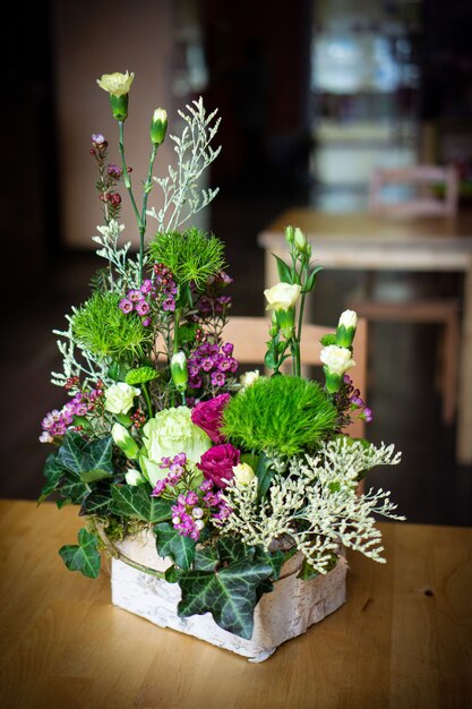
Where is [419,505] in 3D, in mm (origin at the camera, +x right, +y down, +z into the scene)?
(568, 468, 2928)

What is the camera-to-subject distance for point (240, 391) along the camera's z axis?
1041 mm

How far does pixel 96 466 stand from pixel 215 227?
6.73 m

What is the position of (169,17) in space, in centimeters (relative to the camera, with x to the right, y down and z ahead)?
(-45, -228, 640)

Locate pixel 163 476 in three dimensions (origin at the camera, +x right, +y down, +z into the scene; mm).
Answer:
(-75, 126, 978)

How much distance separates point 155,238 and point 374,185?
3.10 metres

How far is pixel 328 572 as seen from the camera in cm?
108

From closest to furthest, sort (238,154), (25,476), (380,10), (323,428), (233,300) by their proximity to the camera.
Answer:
(323,428) → (25,476) → (233,300) → (238,154) → (380,10)

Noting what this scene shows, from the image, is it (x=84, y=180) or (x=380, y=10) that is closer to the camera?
(x=84, y=180)

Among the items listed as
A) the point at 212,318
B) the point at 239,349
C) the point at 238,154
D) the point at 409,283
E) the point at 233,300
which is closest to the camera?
the point at 212,318

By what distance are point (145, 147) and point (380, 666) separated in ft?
19.3

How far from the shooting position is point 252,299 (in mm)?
5562

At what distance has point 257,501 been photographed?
0.98 m

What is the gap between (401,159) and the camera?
11.6 m

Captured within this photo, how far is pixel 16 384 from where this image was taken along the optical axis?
4.04 metres

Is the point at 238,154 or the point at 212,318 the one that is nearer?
the point at 212,318

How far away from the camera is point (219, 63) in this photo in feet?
30.8

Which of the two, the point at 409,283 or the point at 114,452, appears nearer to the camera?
the point at 114,452

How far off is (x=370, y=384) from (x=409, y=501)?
112 cm

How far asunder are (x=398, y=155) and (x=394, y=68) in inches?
83.5

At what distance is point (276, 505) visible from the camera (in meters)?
0.92

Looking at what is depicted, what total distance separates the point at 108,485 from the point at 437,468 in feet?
7.72

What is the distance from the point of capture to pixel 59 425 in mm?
1063
